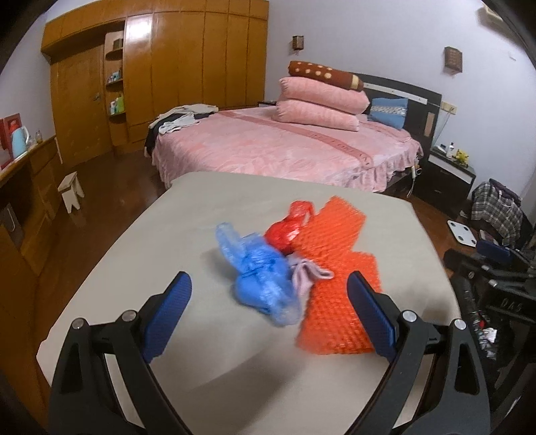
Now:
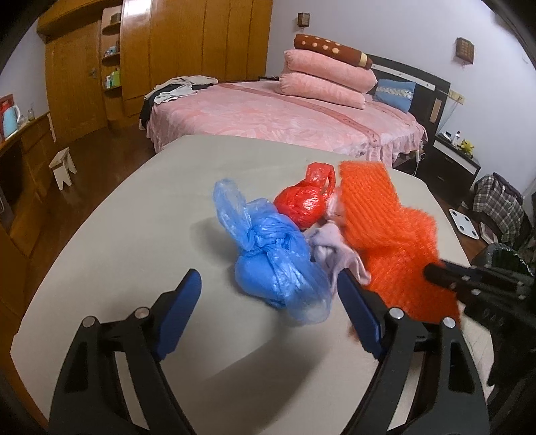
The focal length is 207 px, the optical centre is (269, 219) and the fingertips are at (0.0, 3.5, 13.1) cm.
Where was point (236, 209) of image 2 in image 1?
[233, 244]
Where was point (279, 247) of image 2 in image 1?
[266, 269]
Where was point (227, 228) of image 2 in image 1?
[227, 258]
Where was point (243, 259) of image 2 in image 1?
[239, 279]
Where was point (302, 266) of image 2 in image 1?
[282, 283]
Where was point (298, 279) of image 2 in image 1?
[279, 292]
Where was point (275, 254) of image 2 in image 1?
[262, 275]
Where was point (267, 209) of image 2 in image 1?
[257, 242]
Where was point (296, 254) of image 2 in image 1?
[278, 275]
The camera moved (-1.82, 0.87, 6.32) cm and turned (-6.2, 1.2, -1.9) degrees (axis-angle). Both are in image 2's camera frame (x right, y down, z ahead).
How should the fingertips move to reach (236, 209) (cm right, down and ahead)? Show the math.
Same point in image 1: (233, 244)
Lens distortion: too large to triangulate
Depth ≈ 16.4 cm
Right of the camera = (x - centre x) × depth / focal length = (236 - 269) × 16.4 / 207 = -2.6 cm
Down from the camera = (y - centre y) × depth / focal length = (209 - 219) × 16.4 / 207 = -0.8 cm
Offset = (right, down, depth) - fingertips = (-2.6, -0.8, 16.4) - (0.0, 3.5, 13.1) = (-2.6, -4.3, 3.3) cm
If I closed now, would that point be between the fingertips? no
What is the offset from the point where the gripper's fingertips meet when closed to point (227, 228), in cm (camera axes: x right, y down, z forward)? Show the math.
Same point in image 1: (227, 258)
Lens distortion: small
Without the rotation = (227, 258) rotated by (6.2, -1.2, 1.9) degrees = (222, 234)
Disparity in y = 234 - 228 = 6 px, too small to triangulate
Depth ≈ 15.2 cm
Right of the camera = (x - centre x) × depth / focal length = (227 - 269) × 15.2 / 207 = -3.1 cm
Down from the camera = (y - centre y) × depth / focal length = (228 - 219) × 15.2 / 207 = 0.7 cm
Offset = (right, down, depth) - fingertips = (-3.1, 0.7, 15.2) - (0.0, 3.5, 13.1) = (-3.1, -2.8, 2.1) cm
If I closed now, would that point be between the fingertips? no
